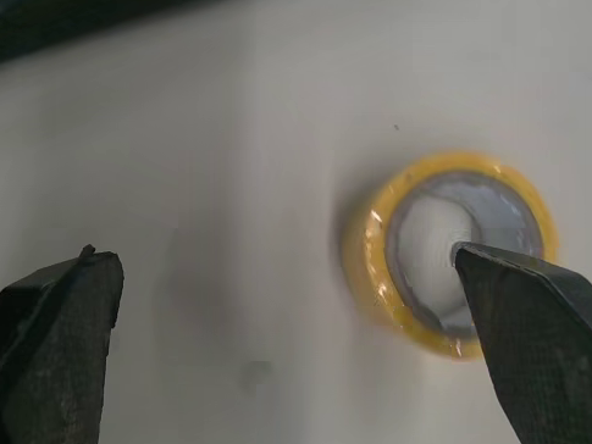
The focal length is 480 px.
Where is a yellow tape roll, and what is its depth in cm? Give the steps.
Position in the image: (374, 253)
Edge pixels: (386, 325), (509, 167)
Span in the image = √((509 - 386)² + (325 - 167)²) = 200 px
Actual span ≈ 5.1 cm
Depth = focal length × actual span / span in the image = 480 × 5.1 / 200 = 12.2 cm
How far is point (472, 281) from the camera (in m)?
0.094
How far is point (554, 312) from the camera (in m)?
0.068
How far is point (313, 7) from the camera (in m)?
0.137
